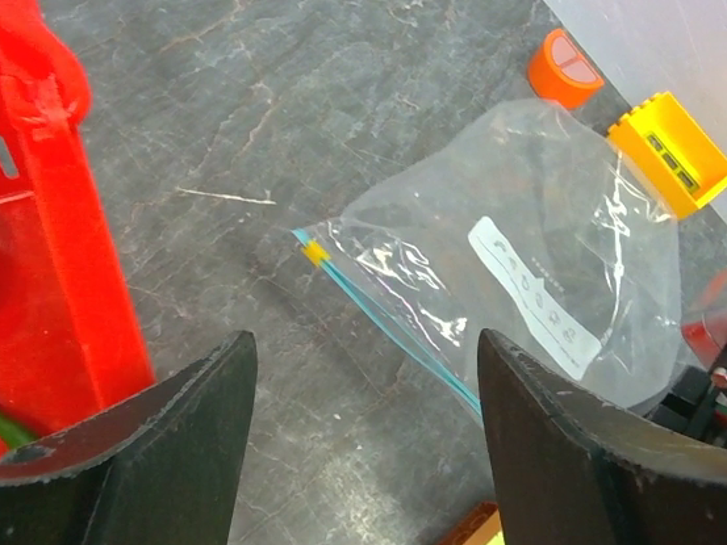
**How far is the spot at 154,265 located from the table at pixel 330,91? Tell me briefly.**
Somewhere around 20 centimeters.

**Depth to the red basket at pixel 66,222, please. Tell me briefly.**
15 centimeters, roughly.

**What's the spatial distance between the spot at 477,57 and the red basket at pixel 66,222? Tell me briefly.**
Straight line: 44 centimeters.

